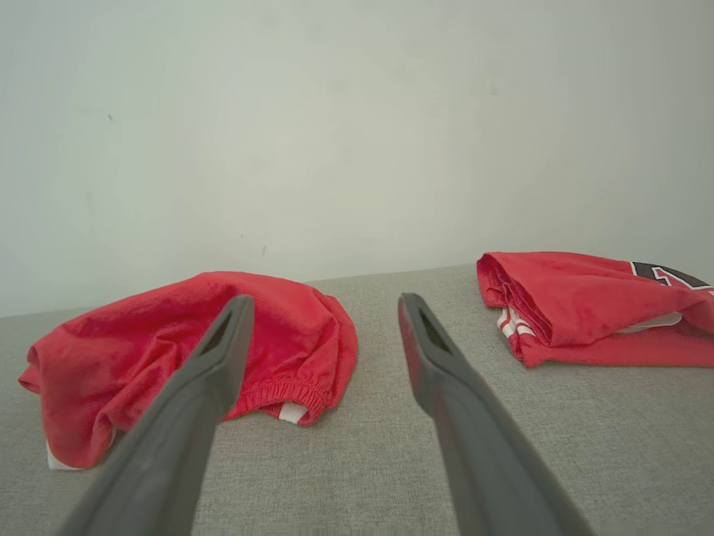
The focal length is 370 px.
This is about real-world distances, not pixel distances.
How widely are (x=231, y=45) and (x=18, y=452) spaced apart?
521 mm

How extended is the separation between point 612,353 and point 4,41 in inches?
32.53

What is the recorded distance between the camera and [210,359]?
79 millimetres

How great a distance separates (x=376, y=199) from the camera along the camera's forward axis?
1.914 ft

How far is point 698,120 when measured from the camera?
0.552 m

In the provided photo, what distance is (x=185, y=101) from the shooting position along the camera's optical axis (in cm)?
52.7

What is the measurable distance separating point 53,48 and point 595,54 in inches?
29.80

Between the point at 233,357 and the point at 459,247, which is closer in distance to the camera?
the point at 233,357

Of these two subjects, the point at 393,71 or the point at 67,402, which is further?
the point at 393,71

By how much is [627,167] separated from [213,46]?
24.86 inches

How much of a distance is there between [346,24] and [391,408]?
49.3 cm

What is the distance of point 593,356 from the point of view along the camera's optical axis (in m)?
0.271

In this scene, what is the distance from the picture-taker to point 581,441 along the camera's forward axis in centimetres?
21.6

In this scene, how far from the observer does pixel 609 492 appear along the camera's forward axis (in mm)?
187

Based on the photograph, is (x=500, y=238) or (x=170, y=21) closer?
(x=170, y=21)

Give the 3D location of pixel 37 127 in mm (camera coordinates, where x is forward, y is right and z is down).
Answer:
(531, -489, -216)

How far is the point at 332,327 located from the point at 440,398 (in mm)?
188

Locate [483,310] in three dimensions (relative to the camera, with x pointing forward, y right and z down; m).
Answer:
(0.356, 0.122, 0.041)

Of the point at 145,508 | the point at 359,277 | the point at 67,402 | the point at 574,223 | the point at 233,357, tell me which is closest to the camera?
the point at 145,508

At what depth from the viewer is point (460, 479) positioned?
0.067 meters

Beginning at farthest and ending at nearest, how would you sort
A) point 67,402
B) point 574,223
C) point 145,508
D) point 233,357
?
1. point 574,223
2. point 67,402
3. point 233,357
4. point 145,508

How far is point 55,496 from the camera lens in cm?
20.3

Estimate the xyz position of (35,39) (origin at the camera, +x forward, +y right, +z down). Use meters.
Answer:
(0.492, -0.455, -0.326)
